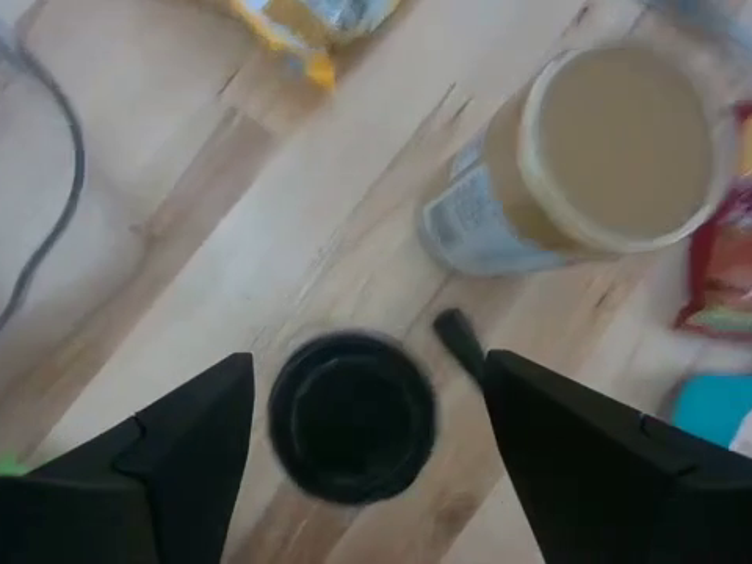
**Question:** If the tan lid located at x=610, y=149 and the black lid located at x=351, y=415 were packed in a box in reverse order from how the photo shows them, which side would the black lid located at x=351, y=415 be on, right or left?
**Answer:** right

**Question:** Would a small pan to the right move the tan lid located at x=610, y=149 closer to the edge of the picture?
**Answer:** no

